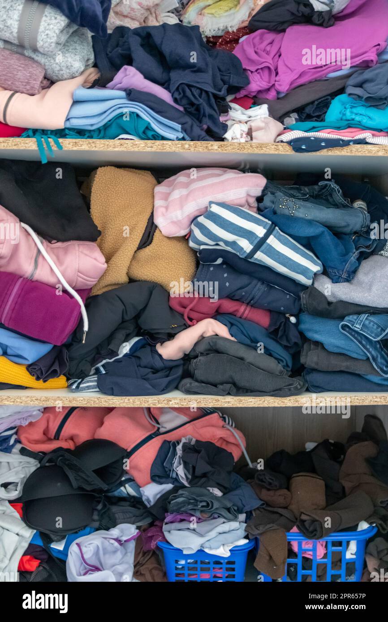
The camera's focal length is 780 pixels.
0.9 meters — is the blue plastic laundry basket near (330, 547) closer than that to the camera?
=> no
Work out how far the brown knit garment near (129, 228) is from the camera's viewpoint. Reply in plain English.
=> Depth: 1.35 meters.
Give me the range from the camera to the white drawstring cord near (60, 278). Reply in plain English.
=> 1.28 meters.
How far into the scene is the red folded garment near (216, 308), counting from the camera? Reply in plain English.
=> Roughly 1.38 meters from the viewpoint.
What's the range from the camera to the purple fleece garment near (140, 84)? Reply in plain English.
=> Roughly 1.26 meters.
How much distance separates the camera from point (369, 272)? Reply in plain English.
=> Looks like 1.35 meters.
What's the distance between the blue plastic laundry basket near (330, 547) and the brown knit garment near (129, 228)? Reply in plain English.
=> Best guess: 0.67 meters.
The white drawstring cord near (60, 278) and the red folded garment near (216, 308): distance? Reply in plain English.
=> Looks like 0.28 meters.
